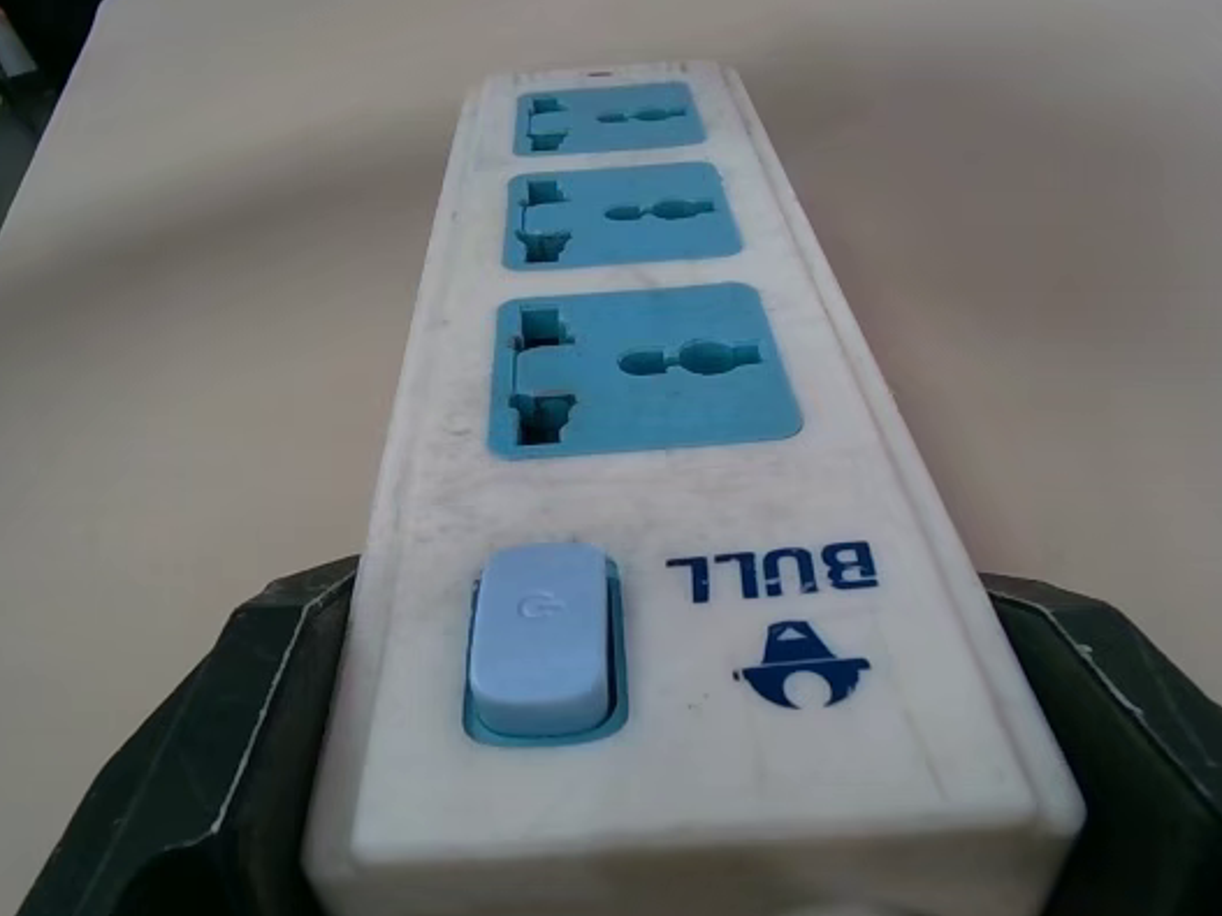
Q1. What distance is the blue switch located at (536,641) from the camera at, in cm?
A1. 6.9

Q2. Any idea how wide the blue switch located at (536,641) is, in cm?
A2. 1.2

